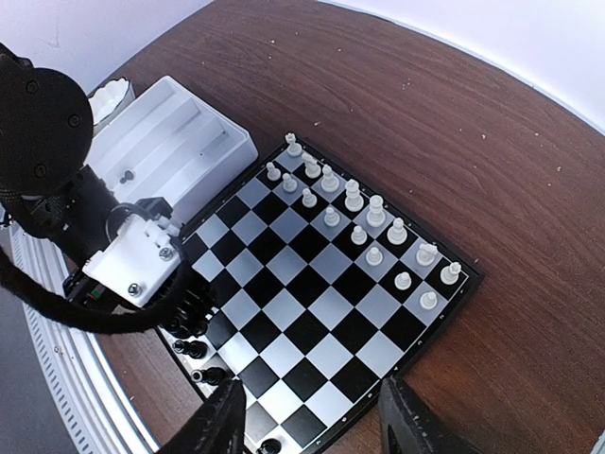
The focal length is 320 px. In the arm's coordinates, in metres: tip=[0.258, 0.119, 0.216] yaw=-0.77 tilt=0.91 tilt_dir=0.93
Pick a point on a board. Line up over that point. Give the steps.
Board: pixel (312, 323)
Where the gripper would land: (348, 385)
Offset right in the image ≈ -0.031 m
Offset up in the image ≈ 0.059 m
Image right, in the arm's axes = (cos(yaw), sin(yaw)) = (cos(-0.77), sin(-0.77)) = (0.718, -0.696)
Image up, in the arm's axes = (-sin(yaw), cos(yaw)) = (0.696, 0.718)
Move = offset right × image right + offset up × image up = -0.031 × (0.718, -0.696) + 0.059 × (0.696, 0.718) = (0.019, 0.064) m
Goal = tip + move = (0.258, 0.119) + (0.019, 0.064) = (0.277, 0.183) m
Length of the move = √(0.019² + 0.064²) = 0.067 m
Lined up before moving (within 0.02 m)? 0.067 ≥ 0.02, so no
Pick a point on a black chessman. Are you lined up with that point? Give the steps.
Black chessman: pixel (196, 349)
Where the gripper would land: (348, 385)
Offset right in the image ≈ -0.147 m
Offset up in the image ≈ 0.032 m
Image right, in the arm's axes = (cos(yaw), sin(yaw)) = (cos(-0.77), sin(-0.77)) = (0.718, -0.696)
Image up, in the arm's axes = (-sin(yaw), cos(yaw)) = (0.696, 0.718)
Move = offset right × image right + offset up × image up = -0.147 × (0.718, -0.696) + 0.032 × (0.696, 0.718) = (-0.083, 0.125) m
Goal = tip + move = (0.258, 0.119) + (-0.083, 0.125) = (0.175, 0.244) m
Length of the move = √((-0.083)² + 0.125²) = 0.150 m
Lined up (within 0.02 m)? 0.150 ≥ 0.02, so no
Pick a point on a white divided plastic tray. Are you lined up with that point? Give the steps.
White divided plastic tray: pixel (183, 150)
Where the gripper would land: (348, 385)
Offset right in the image ≈ -0.206 m
Offset up in the image ≈ 0.292 m
Image right, in the arm's axes = (cos(yaw), sin(yaw)) = (cos(-0.77), sin(-0.77)) = (0.718, -0.696)
Image up, in the arm's axes = (-sin(yaw), cos(yaw)) = (0.696, 0.718)
Move = offset right × image right + offset up × image up = -0.206 × (0.718, -0.696) + 0.292 × (0.696, 0.718) = (0.055, 0.353) m
Goal = tip + move = (0.258, 0.119) + (0.055, 0.353) = (0.313, 0.472) m
Length of the move = √(0.055² + 0.353²) = 0.357 m
Lined up (within 0.02 m)? 0.357 ≥ 0.02, so no
